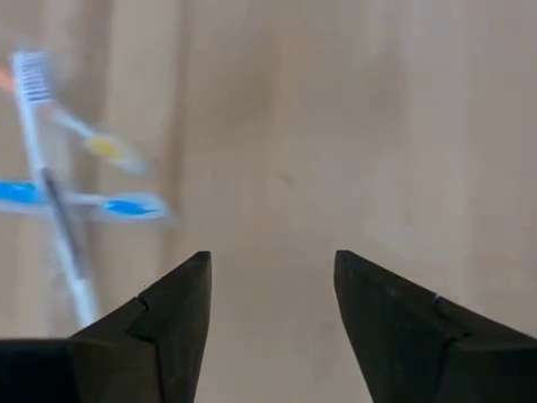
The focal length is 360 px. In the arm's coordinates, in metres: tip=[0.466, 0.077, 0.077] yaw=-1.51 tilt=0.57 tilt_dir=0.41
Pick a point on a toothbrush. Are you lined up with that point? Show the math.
Toothbrush: pixel (106, 146)
Going straight down, the gripper lands at: (287, 264)
Error right in the image ≈ -0.096 m
Error up in the image ≈ 0.063 m
Image right, in the arm's axes = (cos(yaw), sin(yaw)) = (cos(-1.51), sin(-1.51)) = (0.061, -0.998)
Image up, in the arm's axes = (-sin(yaw), cos(yaw)) = (0.998, 0.061)
Move = error right · image right + error up · image up = -0.096 · (0.061, -0.998) + 0.063 · (0.998, 0.061) = (0.057, 0.100) m
New position = tip + move = (0.466, 0.077) + (0.057, 0.100) = (0.523, 0.177) m
Distance to move = √(0.057² + 0.100²) = 0.115 m
Lined up (within 0.02 m)? 0.115 ≥ 0.02, so no
